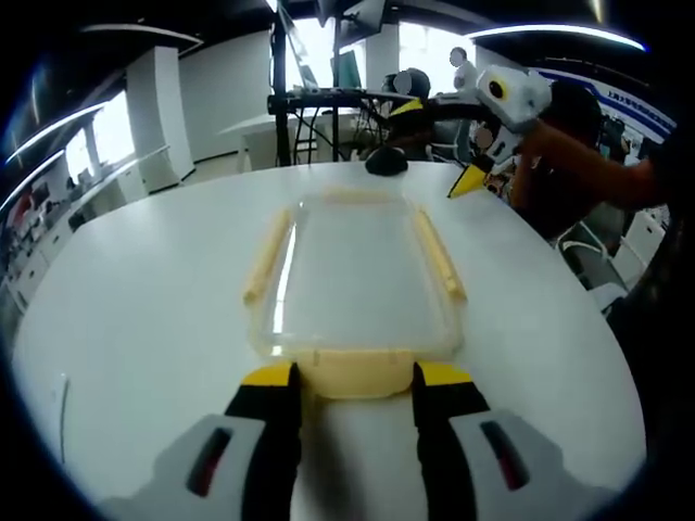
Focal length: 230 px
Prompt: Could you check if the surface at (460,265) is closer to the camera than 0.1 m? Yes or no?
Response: no

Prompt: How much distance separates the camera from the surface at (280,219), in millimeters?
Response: about 232 mm

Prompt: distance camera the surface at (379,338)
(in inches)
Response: about 5.4 in

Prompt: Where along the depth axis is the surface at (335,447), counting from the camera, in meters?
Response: about 0.086 m

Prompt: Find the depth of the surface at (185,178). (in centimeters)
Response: about 307.3 cm

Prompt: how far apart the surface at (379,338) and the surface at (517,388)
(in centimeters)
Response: about 10.1 cm

